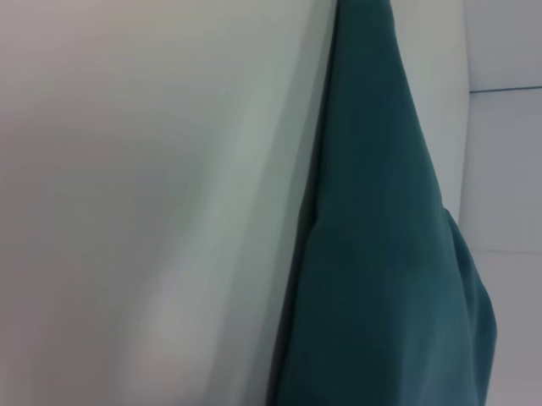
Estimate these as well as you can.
Question: Answer this for the image: the surface at x=303, y=21 closer to the camera than the surface at x=360, y=331?
1) No 2) Yes
Answer: 1

Question: How far does the surface at x=265, y=241 lie from the point of view of this shot?
1) 199 millimetres 2) 691 millimetres 3) 301 millimetres 4) 456 millimetres
Answer: 1

Question: Give an estimate of the distance between the surface at x=347, y=48 and the surface at x=360, y=331.
1) 269 millimetres 2) 77 millimetres 3) 504 millimetres 4) 144 millimetres
Answer: 4

Question: What distance separates the surface at x=347, y=48 from the camera?
1) 264 millimetres 2) 184 millimetres
Answer: 1

